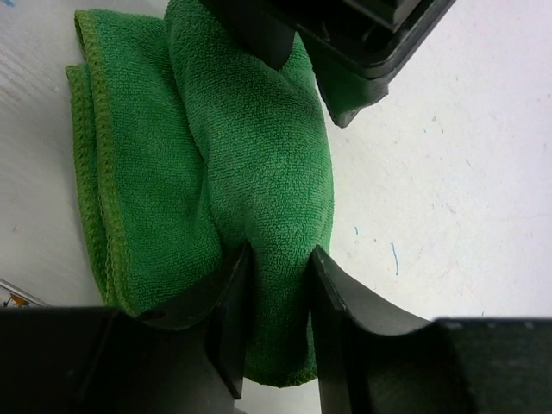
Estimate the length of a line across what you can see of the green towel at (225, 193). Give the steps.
True size ≈ 10.6 cm
Edge pixels: (79, 207), (333, 184)
Size in the image = √((333 - 79)² + (207 - 184)²) = 255 px
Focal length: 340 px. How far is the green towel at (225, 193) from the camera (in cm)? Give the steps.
Depth = focal length · true size / size in the image = 340 · 10.6 / 255 = 14.1 cm
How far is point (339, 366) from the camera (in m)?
0.075
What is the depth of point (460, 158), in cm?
31.4
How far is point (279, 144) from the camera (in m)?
0.136
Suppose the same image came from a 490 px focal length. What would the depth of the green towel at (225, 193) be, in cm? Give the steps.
Depth = focal length · true size / size in the image = 490 · 10.6 / 255 = 20.4 cm
